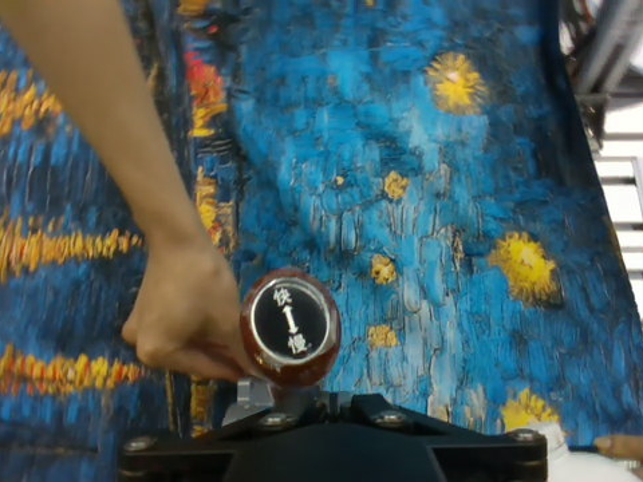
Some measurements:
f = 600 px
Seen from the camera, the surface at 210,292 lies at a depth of 41.0 cm.
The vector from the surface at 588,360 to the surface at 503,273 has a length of 9.2 cm.
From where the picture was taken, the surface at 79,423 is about 49.3 cm away.
